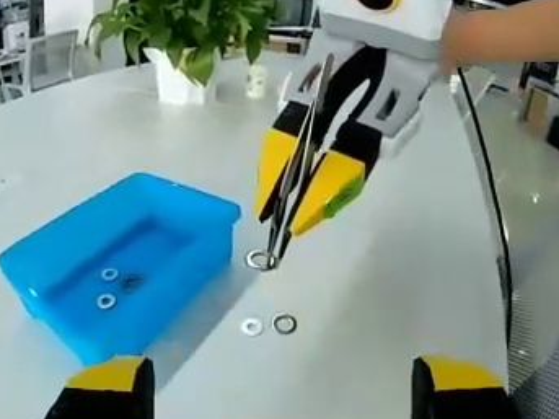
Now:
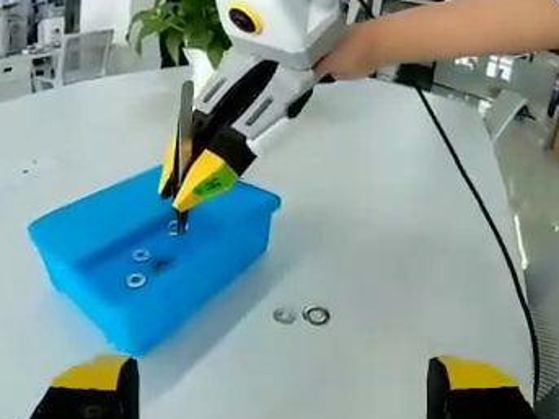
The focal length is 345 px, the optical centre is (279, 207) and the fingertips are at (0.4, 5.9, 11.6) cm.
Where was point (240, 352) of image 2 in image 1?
[213, 367]
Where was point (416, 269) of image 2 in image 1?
[389, 268]
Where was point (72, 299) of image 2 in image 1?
[47, 324]
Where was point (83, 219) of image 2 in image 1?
[53, 241]
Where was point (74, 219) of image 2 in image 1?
[43, 243]
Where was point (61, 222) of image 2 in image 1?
[31, 248]
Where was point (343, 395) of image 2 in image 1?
[315, 404]
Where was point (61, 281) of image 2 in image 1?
[35, 307]
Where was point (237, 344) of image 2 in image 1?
[209, 359]
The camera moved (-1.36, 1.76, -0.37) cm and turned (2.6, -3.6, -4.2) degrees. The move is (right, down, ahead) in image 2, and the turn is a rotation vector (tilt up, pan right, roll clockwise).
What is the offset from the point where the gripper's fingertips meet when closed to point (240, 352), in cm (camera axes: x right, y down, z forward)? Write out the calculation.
In image 1: (213, 367)
Lens distortion: too large to triangulate
Depth ≈ 20.4 cm
Right of the camera ≈ -2.5 cm
Down from the camera ≈ 9.2 cm
From the fingertips = (right, down, depth) − fingertips = (-2.5, 9.2, 20.4) − (0.4, 5.9, 11.6) = (-2.9, 3.3, 8.8) cm
Between the fingers? no
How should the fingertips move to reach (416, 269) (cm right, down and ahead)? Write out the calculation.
In image 1: (389, 268)
Lens distortion: too large to triangulate
Depth ≈ 30.1 cm
Right of the camera ≈ 12.8 cm
Down from the camera ≈ 5.8 cm
From the fingertips = (right, down, depth) − fingertips = (12.8, 5.8, 30.1) − (0.4, 5.9, 11.6) = (12.4, -0.1, 18.5) cm
Between the fingers? no
